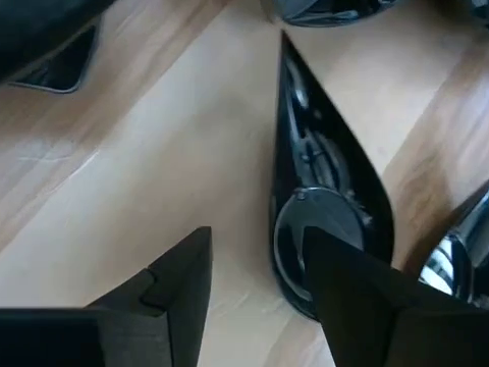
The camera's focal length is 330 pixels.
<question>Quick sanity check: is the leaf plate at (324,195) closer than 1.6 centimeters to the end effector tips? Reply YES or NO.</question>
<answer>NO</answer>
